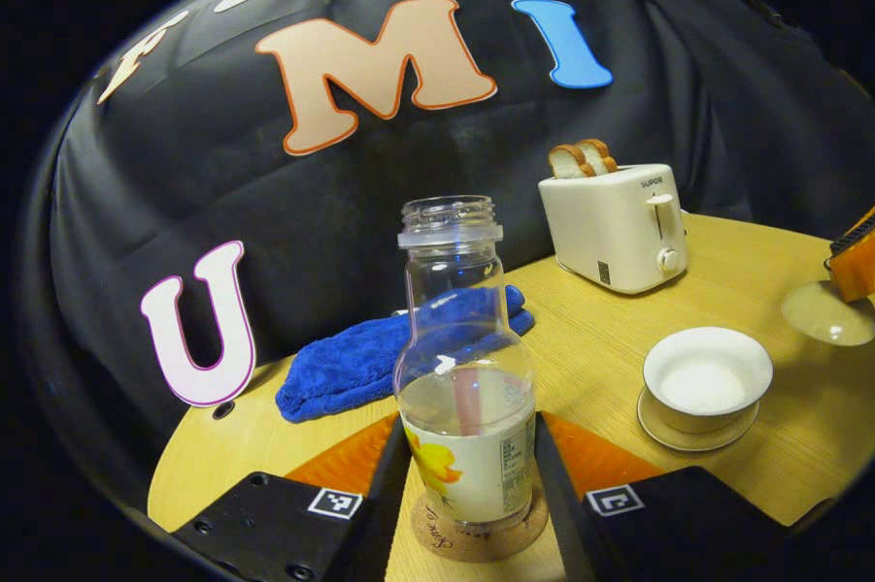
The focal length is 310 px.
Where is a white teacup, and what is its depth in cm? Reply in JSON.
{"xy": [708, 364], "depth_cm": 14.7}
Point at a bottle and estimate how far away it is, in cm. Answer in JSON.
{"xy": [466, 364], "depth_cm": 10.1}
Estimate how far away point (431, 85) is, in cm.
37.9
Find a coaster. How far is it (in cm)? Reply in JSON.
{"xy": [682, 441], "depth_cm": 13.1}
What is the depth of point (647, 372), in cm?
14.8
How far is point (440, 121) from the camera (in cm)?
40.9
